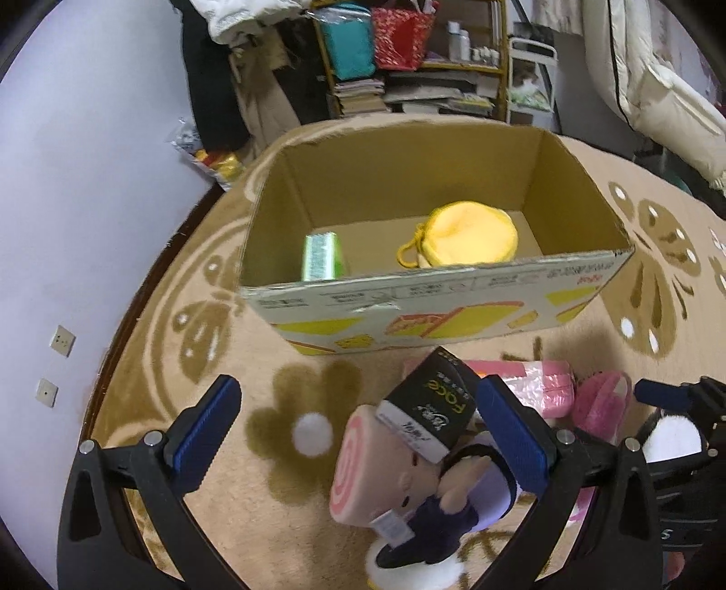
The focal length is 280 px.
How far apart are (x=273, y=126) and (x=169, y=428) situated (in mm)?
1171

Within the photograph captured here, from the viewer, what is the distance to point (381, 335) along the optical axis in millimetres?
190

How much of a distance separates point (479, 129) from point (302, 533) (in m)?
0.344

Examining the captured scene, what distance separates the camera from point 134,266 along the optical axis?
0.823 metres

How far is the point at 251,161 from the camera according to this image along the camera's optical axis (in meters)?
0.993

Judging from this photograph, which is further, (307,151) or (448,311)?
(307,151)

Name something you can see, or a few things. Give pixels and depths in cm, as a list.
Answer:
- green packet (320, 257): 20.1 cm
- black carton (431, 409): 13.5 cm
- shelf (463, 66): 71.9 cm
- open cardboard box (436, 295): 14.2 cm
- pink roll-shaped doll plush (409, 490): 12.1 cm
- yellow plush (468, 238): 20.9 cm

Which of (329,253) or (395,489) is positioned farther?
(329,253)

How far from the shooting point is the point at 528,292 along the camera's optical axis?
0.145 m

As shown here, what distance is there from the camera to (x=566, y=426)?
0.157 metres

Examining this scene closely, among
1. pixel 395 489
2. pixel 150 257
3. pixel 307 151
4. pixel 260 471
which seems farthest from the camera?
pixel 150 257

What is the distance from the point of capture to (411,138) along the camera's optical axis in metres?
0.201

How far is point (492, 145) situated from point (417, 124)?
0.071m

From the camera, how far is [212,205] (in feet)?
3.739

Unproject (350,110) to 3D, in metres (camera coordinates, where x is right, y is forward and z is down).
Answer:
(-0.036, 0.943, -0.741)

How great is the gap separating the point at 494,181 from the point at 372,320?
0.189 m

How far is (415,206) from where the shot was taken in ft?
0.876

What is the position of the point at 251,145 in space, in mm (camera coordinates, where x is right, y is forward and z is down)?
(-430, 946, -602)
